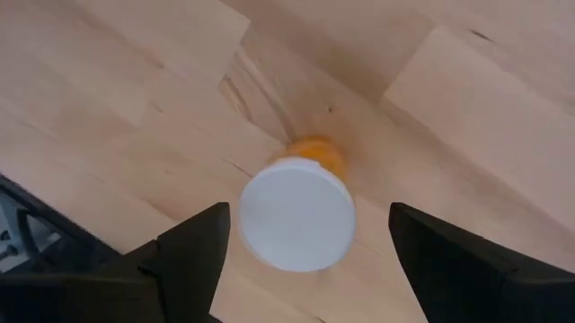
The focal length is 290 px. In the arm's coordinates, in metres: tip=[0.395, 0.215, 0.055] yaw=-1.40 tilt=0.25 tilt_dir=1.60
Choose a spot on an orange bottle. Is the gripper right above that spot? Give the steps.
Orange bottle: at (296, 213)
Going straight down, the gripper lands at: (313, 213)
Gap right in the image ≈ -0.005 m
Gap up in the image ≈ 0.001 m
Image right, in the arm's axes = (cos(yaw), sin(yaw)) = (cos(-1.40), sin(-1.40)) = (0.170, -0.985)
Image up, in the arm's axes = (-sin(yaw), cos(yaw)) = (0.985, 0.170)
Move = gap right * image right + gap up * image up = -0.005 * (0.170, -0.985) + 0.001 * (0.985, 0.170) = (0.000, 0.005) m
Goal = tip + move = (0.395, 0.215) + (0.000, 0.005) = (0.395, 0.220) m
Distance to move = sqrt(0.000^2 + 0.005^2) = 0.005 m
Lined up (within 0.02 m)? 0.005 < 0.02, so yes
